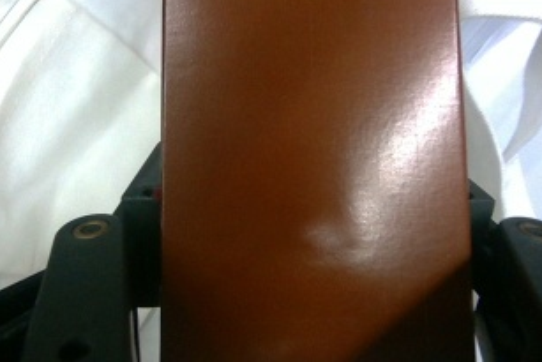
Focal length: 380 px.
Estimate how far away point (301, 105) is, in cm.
7.2
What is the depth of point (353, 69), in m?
0.07
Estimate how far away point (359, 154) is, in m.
0.07
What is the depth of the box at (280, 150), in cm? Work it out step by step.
Real size ≈ 5.6 cm
Edges: (165, 150), (465, 150)
Size in pixels = 465 − 165 = 300 px
Distance from the camera = focal length × real size / size in pixels = 380 × 5.6 / 300 = 7.1 cm
